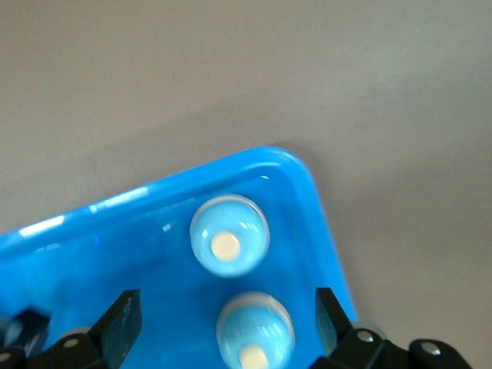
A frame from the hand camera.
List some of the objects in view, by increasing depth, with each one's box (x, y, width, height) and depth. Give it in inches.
light blue round container: [190, 194, 80, 84]; 8.2 in
light blue round container: [217, 292, 78, 77]; 8.8 in
blue plastic tray: [0, 148, 355, 221]; 10.3 in

